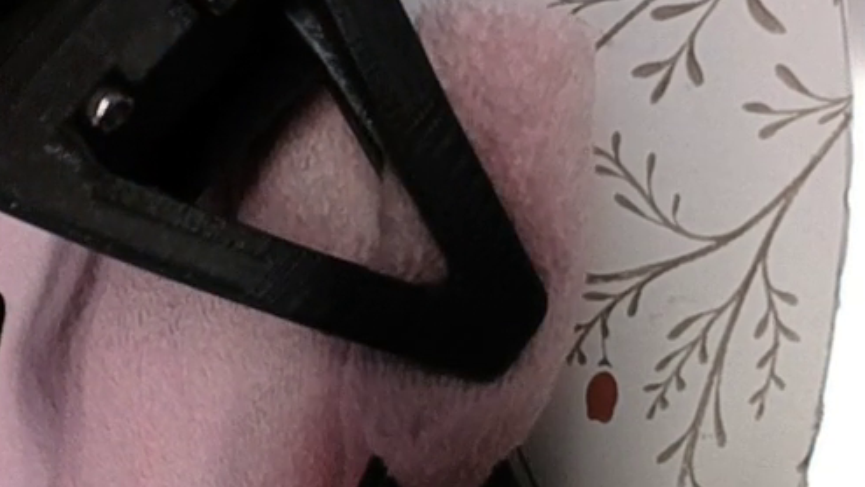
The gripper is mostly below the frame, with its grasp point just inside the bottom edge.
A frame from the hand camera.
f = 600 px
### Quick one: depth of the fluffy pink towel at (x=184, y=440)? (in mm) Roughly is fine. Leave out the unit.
112

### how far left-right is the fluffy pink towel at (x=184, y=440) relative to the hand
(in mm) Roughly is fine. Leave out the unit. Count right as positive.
-55

